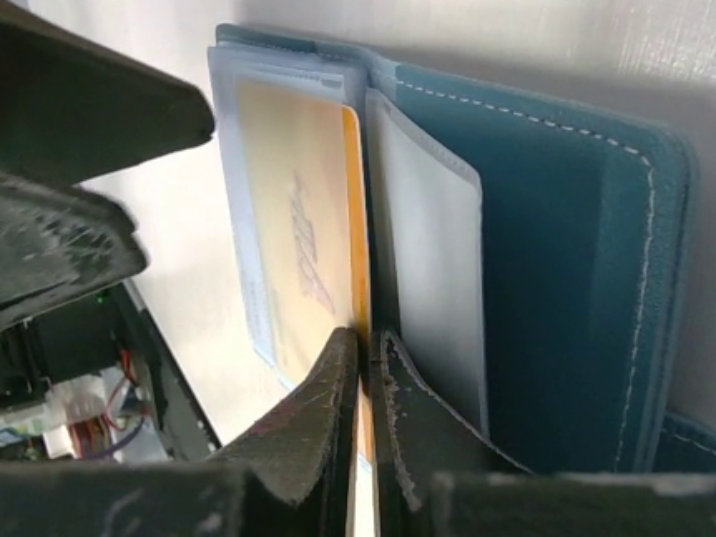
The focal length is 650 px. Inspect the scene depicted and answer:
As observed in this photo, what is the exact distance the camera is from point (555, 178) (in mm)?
89

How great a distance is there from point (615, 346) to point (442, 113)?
4.6cm

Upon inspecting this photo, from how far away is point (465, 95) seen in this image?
0.101 meters

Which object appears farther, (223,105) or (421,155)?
(223,105)

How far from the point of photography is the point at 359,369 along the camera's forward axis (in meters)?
0.126

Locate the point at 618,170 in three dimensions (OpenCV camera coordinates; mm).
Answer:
(33, -12, 80)

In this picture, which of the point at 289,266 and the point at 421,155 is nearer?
the point at 421,155

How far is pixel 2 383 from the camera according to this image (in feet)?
1.510

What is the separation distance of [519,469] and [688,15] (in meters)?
0.056

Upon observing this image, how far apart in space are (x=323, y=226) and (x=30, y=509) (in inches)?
4.33

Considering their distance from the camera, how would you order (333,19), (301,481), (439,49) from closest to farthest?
(301,481) < (439,49) < (333,19)

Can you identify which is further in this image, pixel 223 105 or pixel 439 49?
pixel 223 105

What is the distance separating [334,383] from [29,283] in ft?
0.200

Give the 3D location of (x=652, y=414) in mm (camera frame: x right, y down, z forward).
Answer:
(40, 20, 86)

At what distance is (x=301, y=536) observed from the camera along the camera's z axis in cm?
4.7

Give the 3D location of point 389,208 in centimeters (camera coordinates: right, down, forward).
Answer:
(0.6, -1.1, 12.1)

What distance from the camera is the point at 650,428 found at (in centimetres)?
8.7

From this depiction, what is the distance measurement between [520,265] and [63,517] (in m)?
0.079

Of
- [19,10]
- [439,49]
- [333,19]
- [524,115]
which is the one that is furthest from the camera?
[19,10]

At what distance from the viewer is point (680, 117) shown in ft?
0.253

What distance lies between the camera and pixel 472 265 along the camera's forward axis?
0.317ft

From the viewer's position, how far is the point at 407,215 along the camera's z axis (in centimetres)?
11.4

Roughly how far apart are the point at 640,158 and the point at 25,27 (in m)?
0.147
